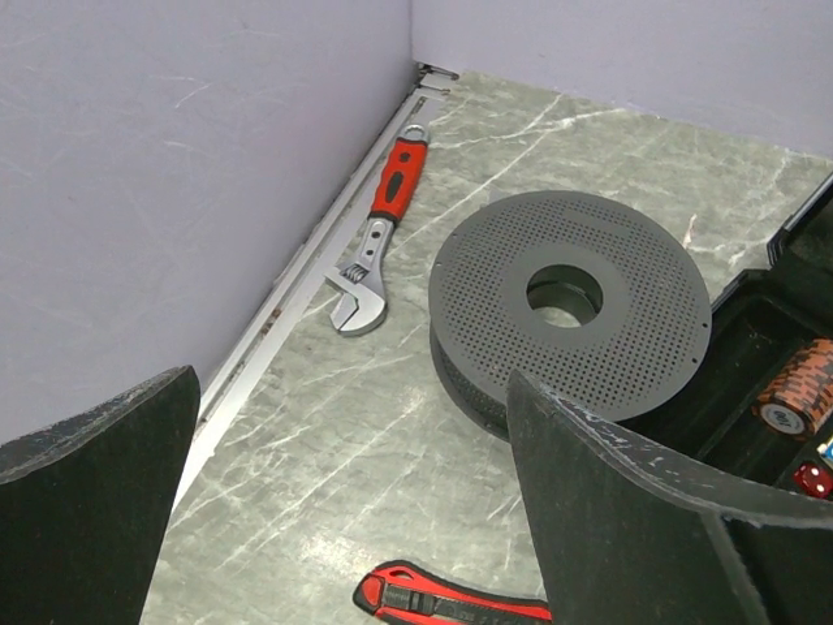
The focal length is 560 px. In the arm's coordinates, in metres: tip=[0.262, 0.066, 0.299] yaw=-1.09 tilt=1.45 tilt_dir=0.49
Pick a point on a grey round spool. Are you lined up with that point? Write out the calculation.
Grey round spool: pixel (556, 241)
Where the gripper would land if lowered vertically: (393, 558)
Error right in the image ≈ 0.132 m
Error up in the image ≈ 0.218 m
Image right, in the arm's axes = (cos(yaw), sin(yaw)) = (cos(-1.09), sin(-1.09)) = (0.462, -0.887)
Image up, in the arm's axes = (-sin(yaw), cos(yaw)) = (0.887, 0.462)
Move = error right · image right + error up · image up = 0.132 · (0.462, -0.887) + 0.218 · (0.887, 0.462) = (0.254, -0.016) m
New position = tip + move = (0.262, 0.066) + (0.254, -0.016) = (0.516, 0.050) m
Distance to move = √(0.254² + (-0.016)²) = 0.255 m
Lined up (within 0.02 m)? 0.255 ≥ 0.02, so no
